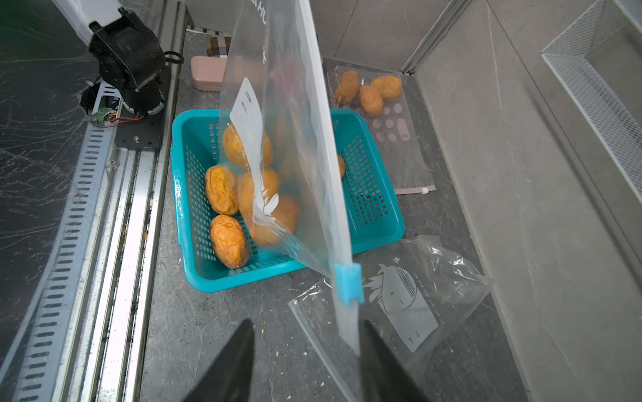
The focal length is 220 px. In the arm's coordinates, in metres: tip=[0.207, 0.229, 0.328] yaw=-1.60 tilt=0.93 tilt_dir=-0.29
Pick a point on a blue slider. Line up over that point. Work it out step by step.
Blue slider: pixel (346, 283)
Spot straight below the gripper: (247, 314)
Error right in the picture ≈ 0.001 m
Error up in the picture ≈ 0.014 m
Picture right, in the arm's axes = (cos(yaw), sin(yaw)) = (cos(-1.60), sin(-1.60)) = (-0.029, -1.000)
Picture up, in the arm's axes = (-sin(yaw), cos(yaw)) = (1.000, -0.029)
Move = error right · picture right + error up · picture up = 0.001 · (-0.029, -1.000) + 0.014 · (1.000, -0.029) = (0.014, -0.001) m
New position = tip + move = (0.207, 0.229) + (0.014, -0.001) = (0.221, 0.228) m
Distance to move = √(0.014² + (-0.001)²) = 0.014 m
Lined up to begin with (within 0.02 m)? 0.014 < 0.02, so yes
